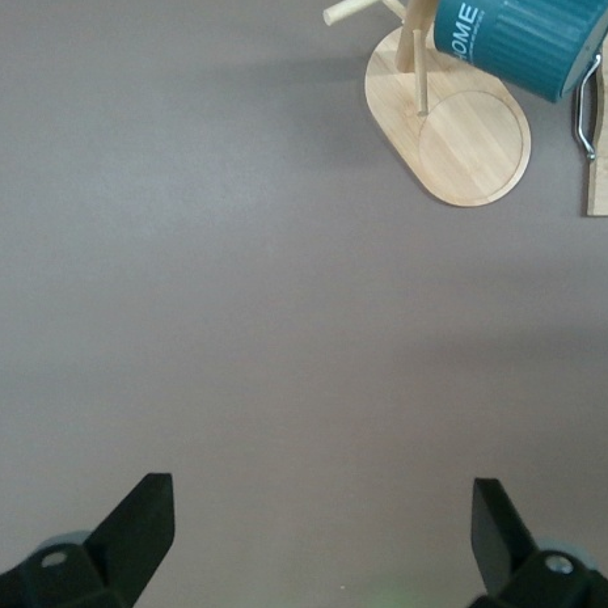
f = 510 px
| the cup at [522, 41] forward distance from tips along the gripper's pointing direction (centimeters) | 17.6 |
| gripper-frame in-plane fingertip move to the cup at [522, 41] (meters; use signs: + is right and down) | +0.116, -0.222 |
